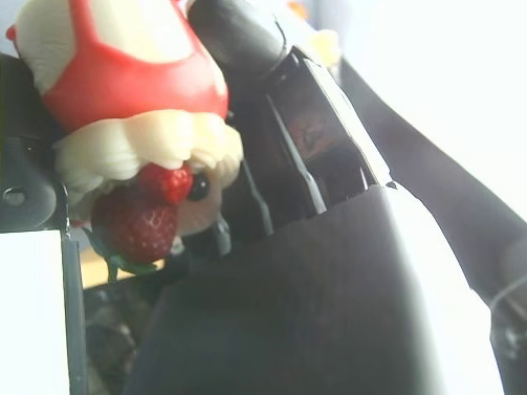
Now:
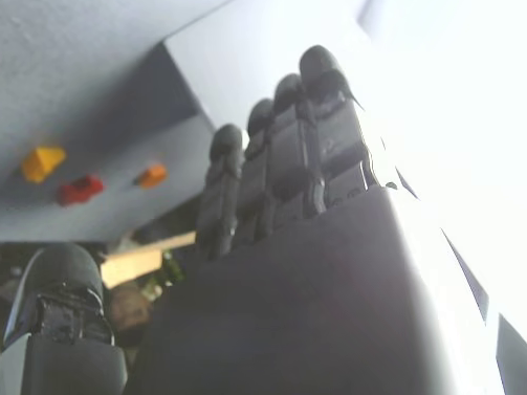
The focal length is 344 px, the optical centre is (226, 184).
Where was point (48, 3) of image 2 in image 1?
out of view
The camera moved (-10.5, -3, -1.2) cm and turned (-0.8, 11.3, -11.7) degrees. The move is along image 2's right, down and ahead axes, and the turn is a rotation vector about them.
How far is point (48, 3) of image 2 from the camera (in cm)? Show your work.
Same point in image 1: out of view, so can't triangulate
Depth by eye ~ 20.9 cm
